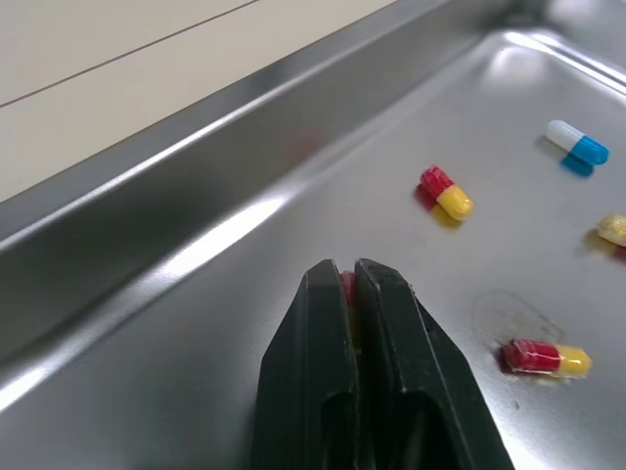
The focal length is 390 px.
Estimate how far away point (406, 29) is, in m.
0.126
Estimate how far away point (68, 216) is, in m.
0.078
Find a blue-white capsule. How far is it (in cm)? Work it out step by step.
Position in the image: (568, 137)
Edges: (547, 127), (604, 161)
Apparent span = √((604 - 547)² + (161 - 127)²) = 66 px
True span ≈ 2.2 cm
Depth = focal length · true span / apparent span = 390 · 2.2 / 66 = 13.0 cm
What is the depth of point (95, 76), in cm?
13.3
